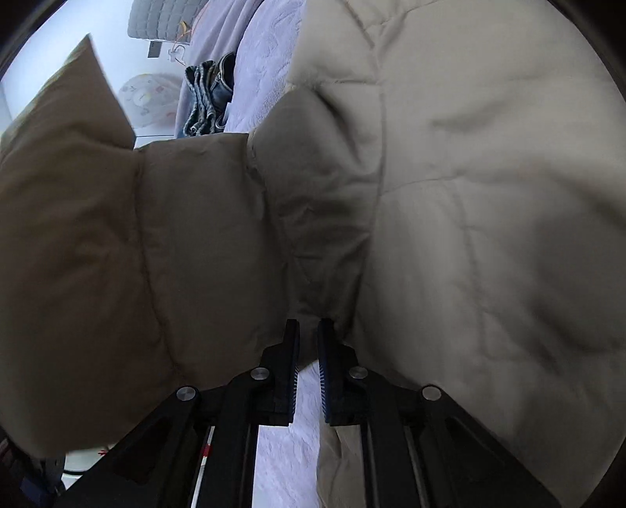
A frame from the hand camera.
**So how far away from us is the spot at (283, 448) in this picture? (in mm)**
~249 millimetres

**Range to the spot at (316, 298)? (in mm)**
~122 millimetres

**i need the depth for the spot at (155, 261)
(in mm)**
~109 millimetres

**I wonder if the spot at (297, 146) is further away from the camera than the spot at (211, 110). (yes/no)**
no

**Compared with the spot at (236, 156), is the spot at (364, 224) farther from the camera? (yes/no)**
no

